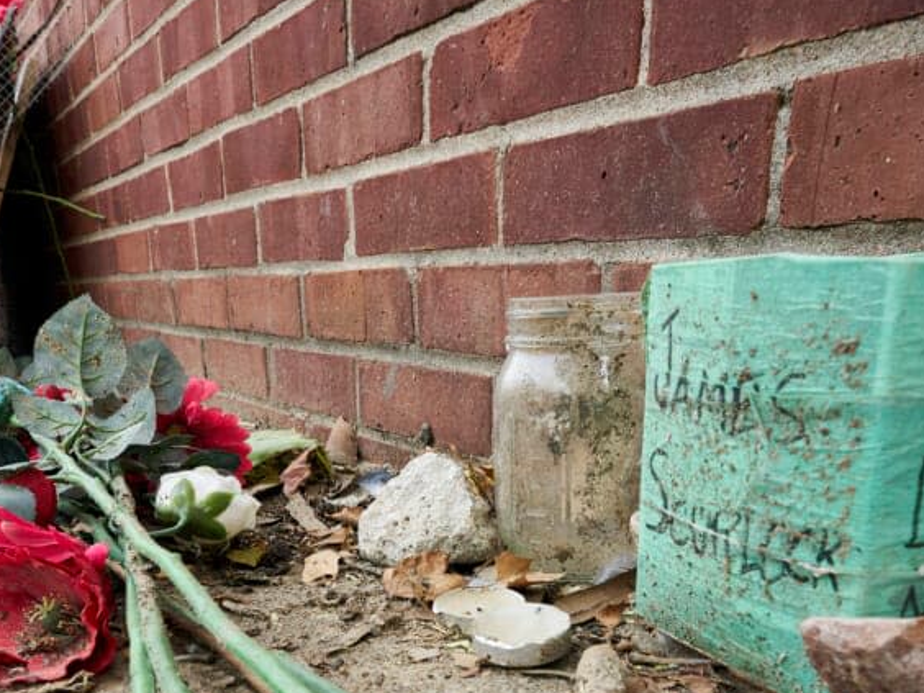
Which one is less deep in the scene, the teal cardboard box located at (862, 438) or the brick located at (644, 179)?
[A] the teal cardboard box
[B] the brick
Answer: A
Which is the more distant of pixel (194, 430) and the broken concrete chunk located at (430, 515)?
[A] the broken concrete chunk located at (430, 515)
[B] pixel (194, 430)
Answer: B
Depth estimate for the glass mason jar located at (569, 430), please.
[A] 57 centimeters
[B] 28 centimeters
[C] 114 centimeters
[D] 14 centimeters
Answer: A
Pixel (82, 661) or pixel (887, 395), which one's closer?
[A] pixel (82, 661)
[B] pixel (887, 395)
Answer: B
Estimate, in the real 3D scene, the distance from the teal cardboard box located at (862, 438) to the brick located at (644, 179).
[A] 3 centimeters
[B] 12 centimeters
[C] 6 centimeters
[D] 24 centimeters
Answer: D
